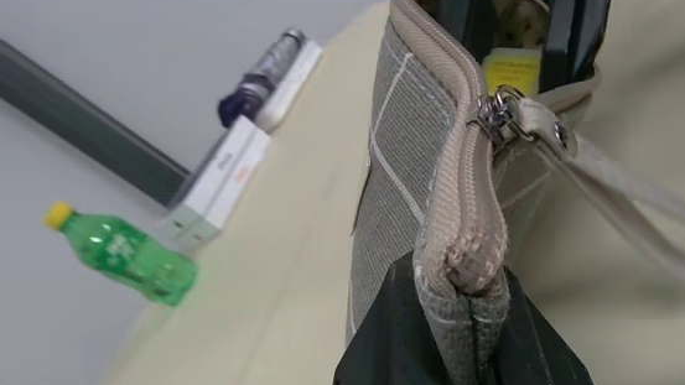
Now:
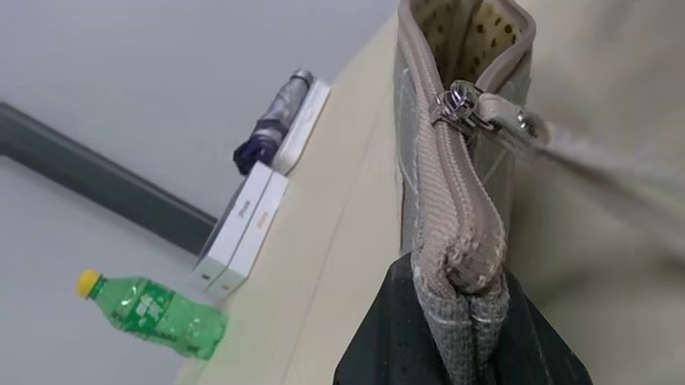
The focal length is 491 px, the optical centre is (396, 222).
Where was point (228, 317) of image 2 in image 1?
[199, 267]
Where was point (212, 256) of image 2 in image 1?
[189, 205]
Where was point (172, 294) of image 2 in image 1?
[145, 237]
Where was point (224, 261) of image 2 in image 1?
[200, 211]
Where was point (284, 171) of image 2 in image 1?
[266, 128]
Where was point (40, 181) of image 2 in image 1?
[1, 105]
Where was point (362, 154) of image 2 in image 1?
[356, 120]
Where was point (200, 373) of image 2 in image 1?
[165, 318]
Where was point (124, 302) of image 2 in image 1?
[95, 239]
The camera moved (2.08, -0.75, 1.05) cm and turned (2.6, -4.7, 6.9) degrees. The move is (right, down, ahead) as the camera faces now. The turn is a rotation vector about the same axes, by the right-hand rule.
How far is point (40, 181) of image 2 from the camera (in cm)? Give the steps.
Match in image 1: (1, 105)
Lens distortion: too large to triangulate
Estimated depth ≈ 82.9 cm
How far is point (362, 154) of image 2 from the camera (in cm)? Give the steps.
Match in image 1: (356, 120)
Lens distortion: small
Corrected for the turn = (356, 120) rotated by (-2.6, 4.7, -6.9) degrees = (386, 146)
Disparity in x = 386 - 362 = 24 px
Pixels from centre = 386 - 396 = -10 px
Depth = (focal length · move right - pixels from centre · move ahead) / disparity = (491 · 2.08 - (-10) · 1.05) / 24 = (1021.28 - (-10.5)) / 24 = 1031.78 / 24 = 43.0 cm
